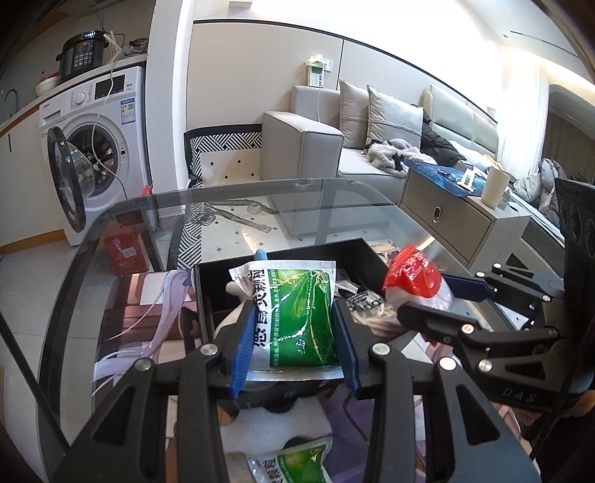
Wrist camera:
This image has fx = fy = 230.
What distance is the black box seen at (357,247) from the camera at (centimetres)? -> 24.7 cm
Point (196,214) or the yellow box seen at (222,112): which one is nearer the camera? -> not in view
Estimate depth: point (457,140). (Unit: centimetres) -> 168.9 cm
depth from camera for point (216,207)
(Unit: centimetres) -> 45.1 cm
